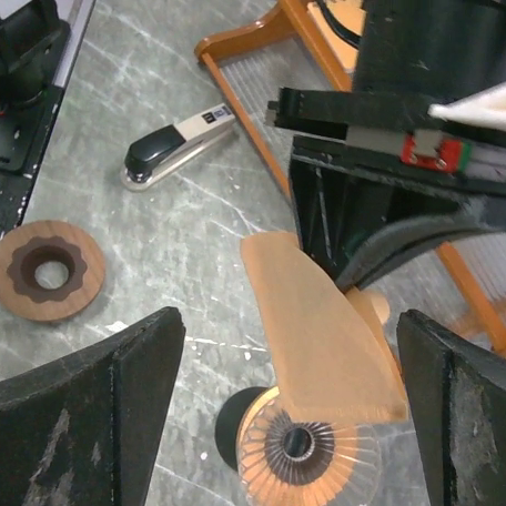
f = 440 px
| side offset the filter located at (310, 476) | Right by 6 millimetres |
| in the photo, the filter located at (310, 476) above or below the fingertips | Below |
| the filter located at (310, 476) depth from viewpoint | 341 millimetres |
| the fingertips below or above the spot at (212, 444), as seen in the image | Above |
